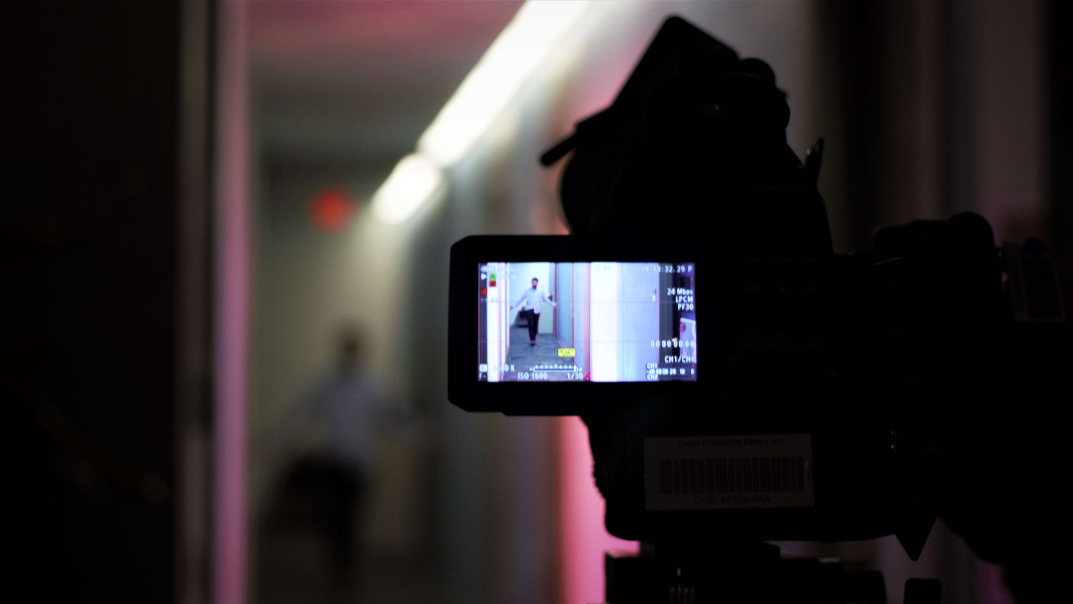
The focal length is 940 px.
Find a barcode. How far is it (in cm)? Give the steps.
Location: (731, 475)
Edge pixels: (659, 476), (804, 473)
Size in pixels = √((804 − 659)² + (476 − 473)²) = 145 px
Actual size ≈ 4.9 cm
Depth = focal length × actual size ÷ size in pixels = 940 × 4.9 ÷ 145 = 31.8 cm
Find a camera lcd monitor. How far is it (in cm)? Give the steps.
Location: (586, 322)
Edge pixels: (479, 320), (695, 322)
Size in pixels = √((695 − 479)² + (322 − 320)²) = 216 px
Actual size ≈ 7.4 cm
Depth = focal length × actual size ÷ size in pixels = 940 × 7.4 ÷ 216 = 32.2 cm
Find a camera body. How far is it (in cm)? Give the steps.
Location: (783, 330)
Edge pixels: (543, 159), (1024, 532)
Size in pixels = √((1024 − 543)² + (532 − 159)²) = 609 px
Actual size ≈ 21.3 cm
Depth = focal length × actual size ÷ size in pixels = 940 × 21.3 ÷ 609 = 32.9 cm
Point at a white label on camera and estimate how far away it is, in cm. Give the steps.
Location: (729, 471)
Edge pixels: (645, 473), (810, 469)
Size in pixels = √((810 − 645)² + (473 − 469)²) = 165 px
Actual size ≈ 5.6 cm
Depth = focal length × actual size ÷ size in pixels = 940 × 5.6 ÷ 165 = 31.9 cm
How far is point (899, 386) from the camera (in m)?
0.332
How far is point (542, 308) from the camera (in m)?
0.317
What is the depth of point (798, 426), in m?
0.323
